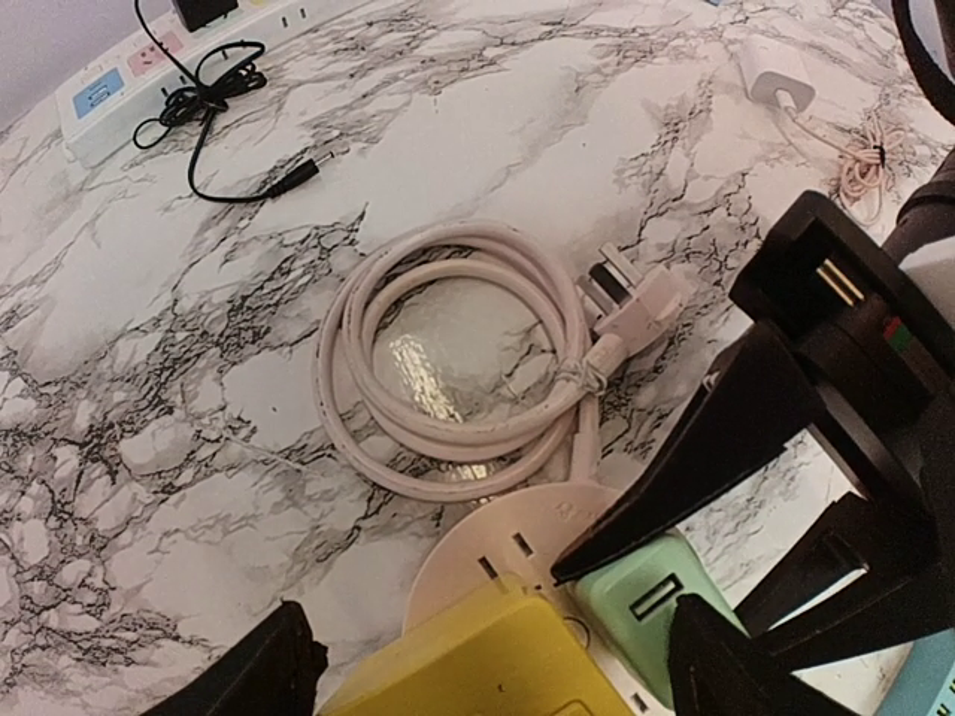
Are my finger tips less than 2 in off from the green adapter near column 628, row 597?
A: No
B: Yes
B
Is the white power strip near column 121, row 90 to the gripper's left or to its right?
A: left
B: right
A
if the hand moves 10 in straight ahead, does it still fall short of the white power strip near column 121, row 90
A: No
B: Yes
A
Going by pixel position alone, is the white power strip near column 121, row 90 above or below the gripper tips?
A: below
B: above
B
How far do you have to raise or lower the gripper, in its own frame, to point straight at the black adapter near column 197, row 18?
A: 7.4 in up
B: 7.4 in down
A
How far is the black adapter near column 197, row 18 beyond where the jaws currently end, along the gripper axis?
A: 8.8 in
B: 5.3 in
A
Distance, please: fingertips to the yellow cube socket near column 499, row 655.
0.3 in
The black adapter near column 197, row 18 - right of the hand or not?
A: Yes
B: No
B
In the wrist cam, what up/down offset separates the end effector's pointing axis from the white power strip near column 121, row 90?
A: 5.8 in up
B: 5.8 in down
A
